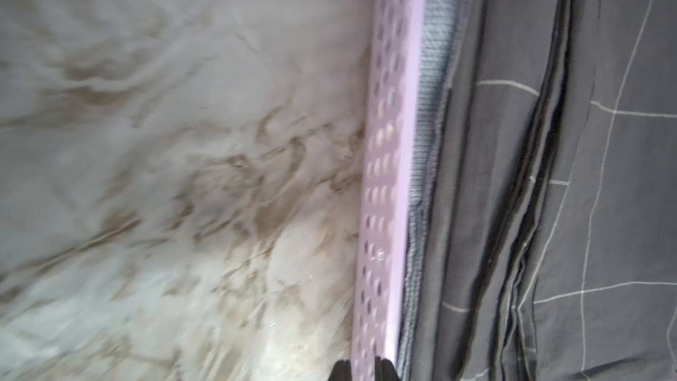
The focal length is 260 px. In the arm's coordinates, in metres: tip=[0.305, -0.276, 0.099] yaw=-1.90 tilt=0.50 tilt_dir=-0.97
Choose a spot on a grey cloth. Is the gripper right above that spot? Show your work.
Grey cloth: at (604, 109)
Spot straight below the gripper: (326, 291)
Error right in the picture ≈ 0.132 m
Error up in the picture ≈ 0.100 m
Picture right, in the arm's axes = (cos(yaw), sin(yaw)) = (cos(-1.90), sin(-1.90)) = (-0.323, -0.946)
Picture up, in the arm's axes = (-sin(yaw), cos(yaw)) = (0.946, -0.323)
Move = error right * picture right + error up * picture up = 0.132 * (-0.323, -0.946) + 0.100 * (0.946, -0.323) = (0.052, -0.157) m
Goal = tip + move = (0.305, -0.276) + (0.052, -0.157) = (0.357, -0.433) m
Length of the move = sqrt(0.052^2 + (-0.157)^2) = 0.165 m
Lined up (within 0.02 m)? 0.165 >= 0.02, so no
